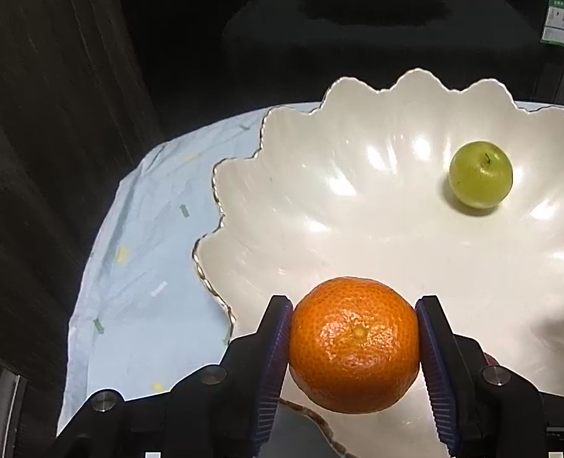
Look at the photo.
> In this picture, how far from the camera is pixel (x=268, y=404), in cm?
~8.0 cm
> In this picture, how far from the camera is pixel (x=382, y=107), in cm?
~27.0 cm
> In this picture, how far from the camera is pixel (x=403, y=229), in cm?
~25.0 cm
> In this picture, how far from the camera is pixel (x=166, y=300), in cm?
~24.4 cm
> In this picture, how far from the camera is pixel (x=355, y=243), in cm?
~24.8 cm
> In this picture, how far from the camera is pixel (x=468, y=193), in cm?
~23.0 cm
